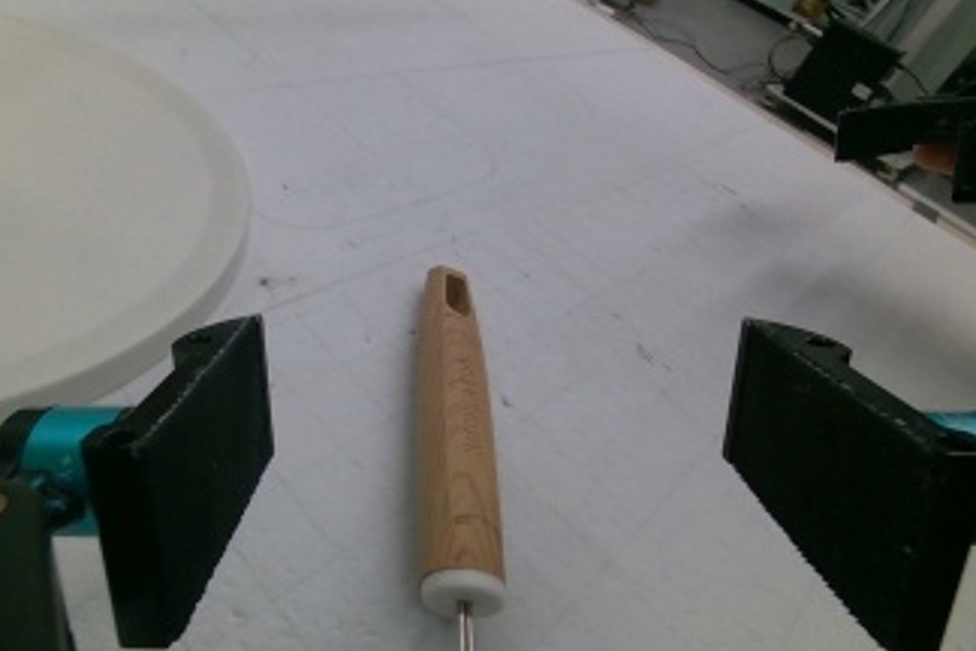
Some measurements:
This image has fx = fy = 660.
If someone blew on the white stand at <13, 260> from the side facing away from the middle of the photo, which way would it drift in the image, left or right?
Answer:
Right.
Is the white stand at <13, 260> farther from the right or left edge of the photo?
Answer:
Right.
